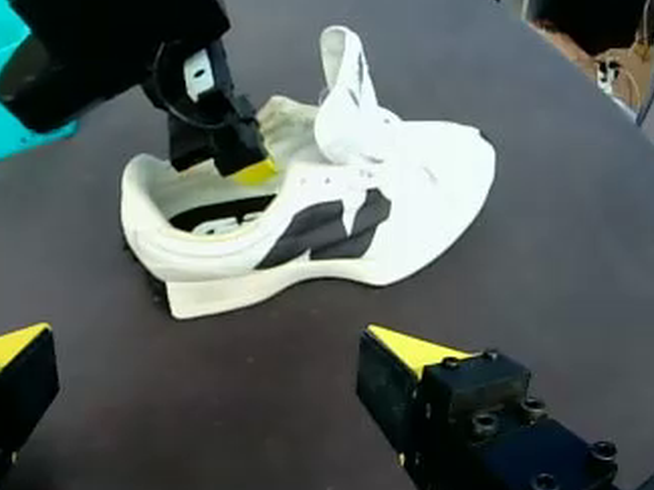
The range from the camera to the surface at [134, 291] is 32.0 cm.
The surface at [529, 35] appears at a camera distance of 50.6 cm.
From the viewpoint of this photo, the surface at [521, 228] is 34.8 cm away.
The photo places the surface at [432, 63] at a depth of 47.2 cm.
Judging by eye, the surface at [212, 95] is 14.6 cm from the camera.
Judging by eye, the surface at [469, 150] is 31.5 cm from the camera.
